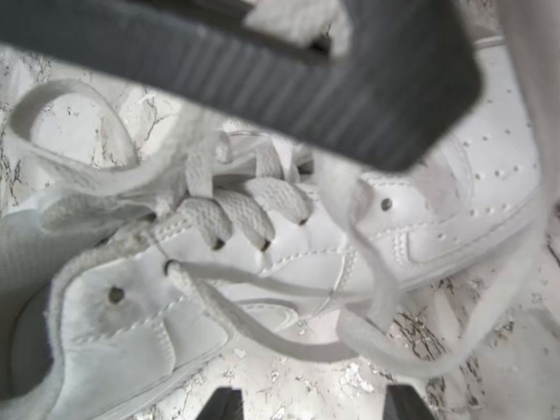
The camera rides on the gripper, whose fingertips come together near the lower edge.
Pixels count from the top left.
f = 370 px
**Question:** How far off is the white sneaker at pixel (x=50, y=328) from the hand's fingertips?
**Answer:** 6.8 centimeters

